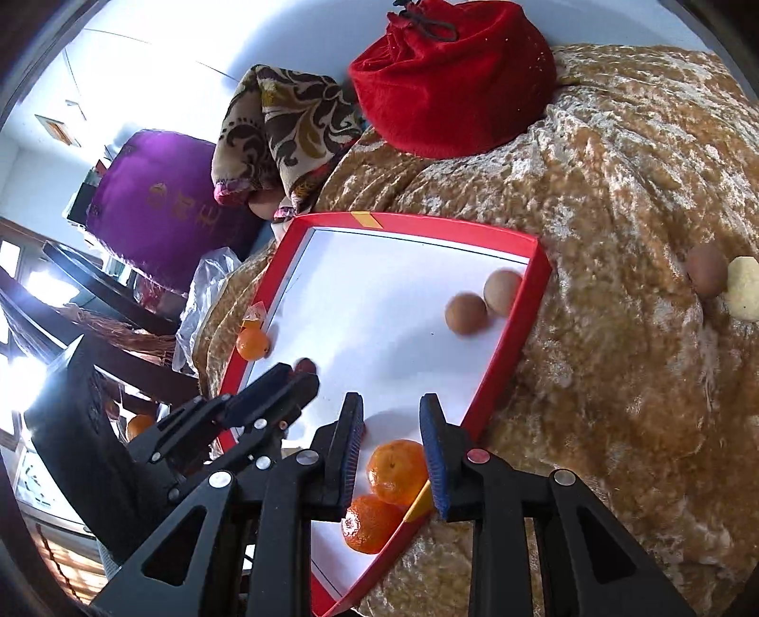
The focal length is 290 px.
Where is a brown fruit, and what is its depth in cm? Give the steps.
Location: (465, 311)
Opposite edges: (463, 293), (468, 335)
Size in the image = sqrt((468 - 463)^2 + (335 - 293)^2) = 42 px
True size ≈ 2.1 cm
Depth = focal length * true size / size in the image = 290 * 2.1 / 42 = 14.5 cm
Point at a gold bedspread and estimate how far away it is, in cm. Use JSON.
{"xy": [634, 386], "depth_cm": 9.0}
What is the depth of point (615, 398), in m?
0.095
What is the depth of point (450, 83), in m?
0.129
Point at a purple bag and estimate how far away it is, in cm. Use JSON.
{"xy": [154, 210], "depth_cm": 31.5}
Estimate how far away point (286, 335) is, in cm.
27.3
